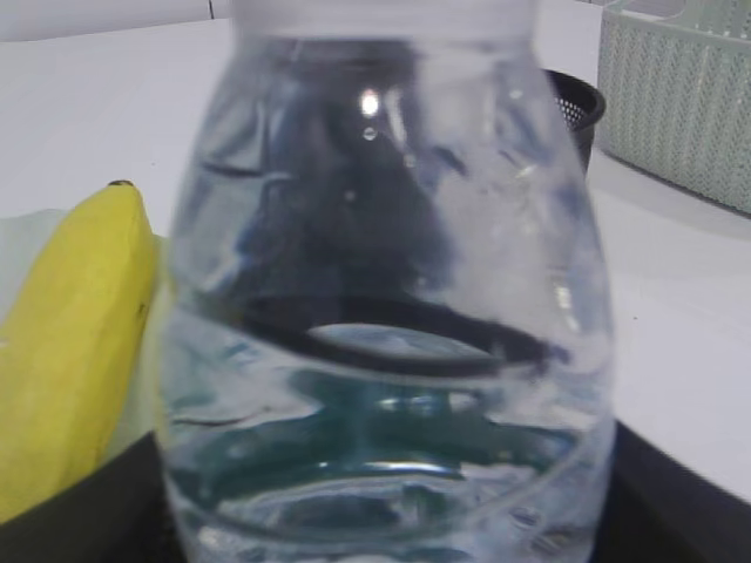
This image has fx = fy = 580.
tcp to the banana seen at x=70, y=351 along the approach axis, how far
Answer in millimeters. A rough figure will do.
43 mm.
tcp to the basket seen at x=682, y=104 along the approach axis, how far
Answer in millimeters. A rough figure will do.
243 mm.
Could you work out how far sideways the hand needs to shift to line up with the banana seen at x=70, y=351? Answer in millimeters. A rough figure will do.
Left by 89 mm.
